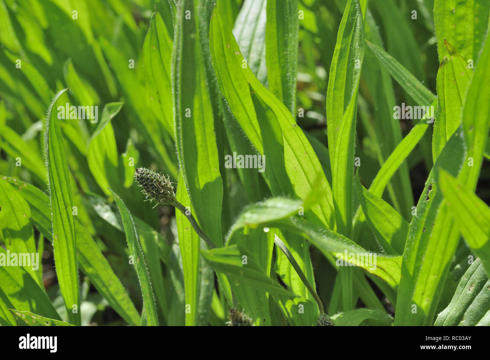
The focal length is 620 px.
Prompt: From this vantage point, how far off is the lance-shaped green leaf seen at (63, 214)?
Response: 253 millimetres.

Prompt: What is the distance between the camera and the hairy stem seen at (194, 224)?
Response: 230 millimetres.

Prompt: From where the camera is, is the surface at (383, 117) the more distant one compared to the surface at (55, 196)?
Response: Yes.

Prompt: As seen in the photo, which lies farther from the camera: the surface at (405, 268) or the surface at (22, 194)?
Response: The surface at (22, 194).

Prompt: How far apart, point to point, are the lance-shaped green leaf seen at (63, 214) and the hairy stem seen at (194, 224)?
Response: 60 millimetres.

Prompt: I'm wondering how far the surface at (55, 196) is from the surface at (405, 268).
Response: 139 millimetres.

